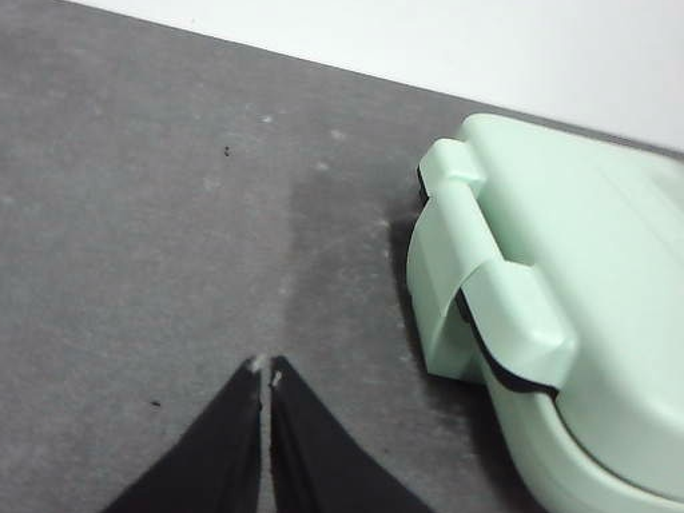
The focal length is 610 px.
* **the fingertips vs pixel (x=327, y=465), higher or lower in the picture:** Higher
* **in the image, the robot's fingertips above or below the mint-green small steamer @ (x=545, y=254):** Below
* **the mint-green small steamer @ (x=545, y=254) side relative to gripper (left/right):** Right
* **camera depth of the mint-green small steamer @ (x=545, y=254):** 10 in
